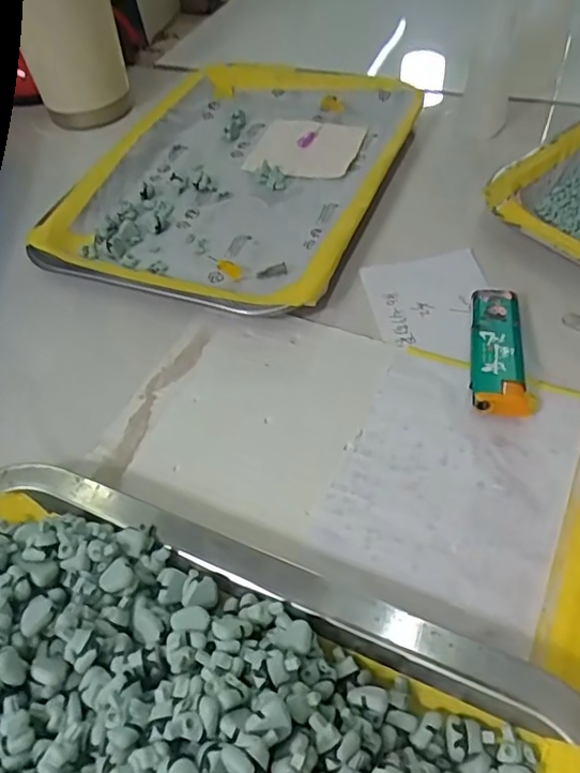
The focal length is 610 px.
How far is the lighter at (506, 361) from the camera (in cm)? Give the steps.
Opposite edges: (485, 289), (509, 417)
Actual span: about 6.1 cm
Span in pixels = sqrt((509 - 485)^2 + (417 - 289)^2) = 130 px
Distance from the camera = focal length * actual span / span in pixels = 610 * 6.1 / 130 = 28.6 cm
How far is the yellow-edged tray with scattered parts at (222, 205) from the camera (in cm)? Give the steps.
Opposite edges: (28, 255), (421, 93)
Actual span: about 27.6 cm
Span in pixels = sqrt((421 - 28)^2 + (255 - 93)^2) = 425 px
Distance from the camera = focal length * actual span / span in pixels = 610 * 27.6 / 425 = 39.6 cm
